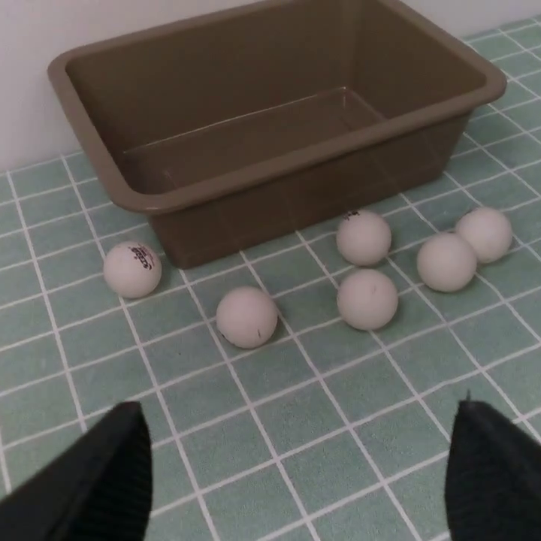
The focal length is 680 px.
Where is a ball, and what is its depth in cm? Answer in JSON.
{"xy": [366, 291], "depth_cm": 43.5}
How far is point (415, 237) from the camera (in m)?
0.53
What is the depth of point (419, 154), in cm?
52.2
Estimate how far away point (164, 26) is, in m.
0.58
